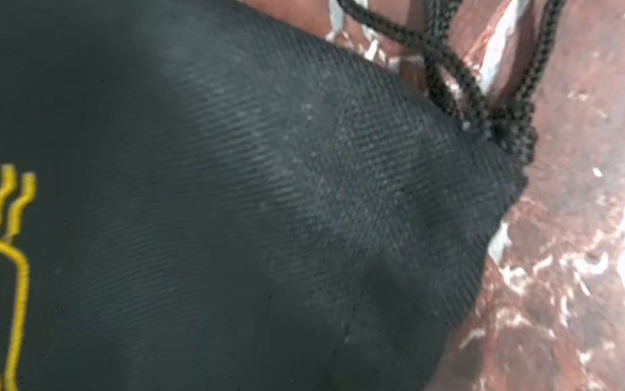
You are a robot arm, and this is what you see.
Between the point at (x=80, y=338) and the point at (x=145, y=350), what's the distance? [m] Straight line: 0.016 m.
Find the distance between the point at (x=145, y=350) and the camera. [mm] It's roughly 135 mm from the lens.
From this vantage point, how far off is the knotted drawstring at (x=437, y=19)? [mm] Close to 106 mm.
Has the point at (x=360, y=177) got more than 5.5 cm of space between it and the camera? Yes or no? Yes.
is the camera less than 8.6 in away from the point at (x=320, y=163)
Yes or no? Yes.
